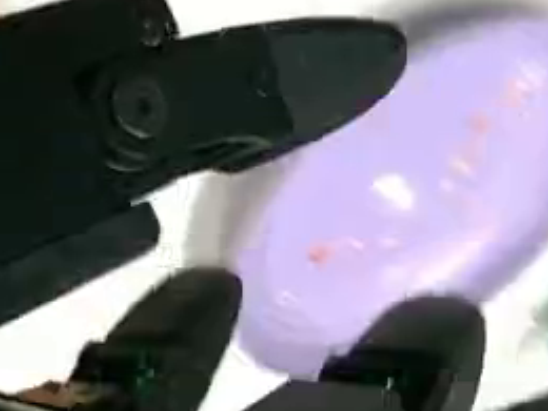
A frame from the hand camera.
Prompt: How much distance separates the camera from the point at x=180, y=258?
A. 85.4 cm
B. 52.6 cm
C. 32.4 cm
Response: C

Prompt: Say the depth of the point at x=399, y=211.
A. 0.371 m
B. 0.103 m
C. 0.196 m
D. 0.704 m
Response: A

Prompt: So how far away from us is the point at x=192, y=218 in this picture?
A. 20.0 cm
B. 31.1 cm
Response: B

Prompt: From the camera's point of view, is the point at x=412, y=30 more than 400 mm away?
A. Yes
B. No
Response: B

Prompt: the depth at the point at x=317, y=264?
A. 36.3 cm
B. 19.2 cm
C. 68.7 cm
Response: A

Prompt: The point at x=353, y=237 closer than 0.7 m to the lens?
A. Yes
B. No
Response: A

